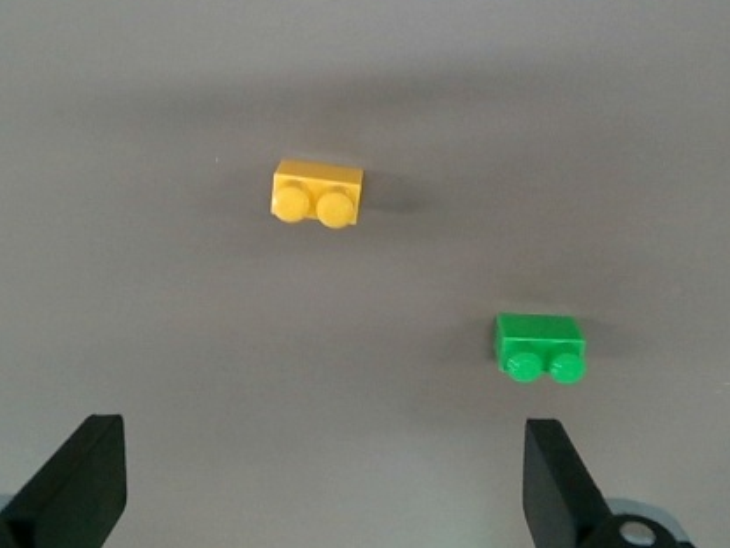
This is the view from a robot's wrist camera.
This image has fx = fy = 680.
**Measure longest side of the yellow block. No need to be exact. Don't use digits.**
six centimetres

**Actual length of the green brick, please. No need to be exact. Don't use digits.**
seven centimetres

